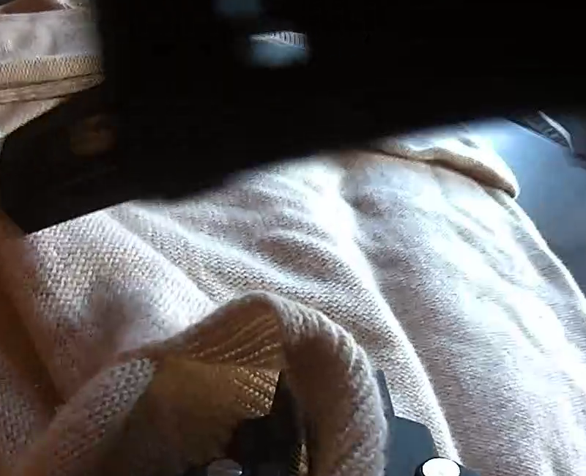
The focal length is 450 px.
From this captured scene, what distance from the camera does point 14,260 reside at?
0.440 feet

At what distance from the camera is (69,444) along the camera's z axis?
0.087 meters

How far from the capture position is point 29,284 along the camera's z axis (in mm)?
131

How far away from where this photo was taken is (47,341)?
0.124 meters
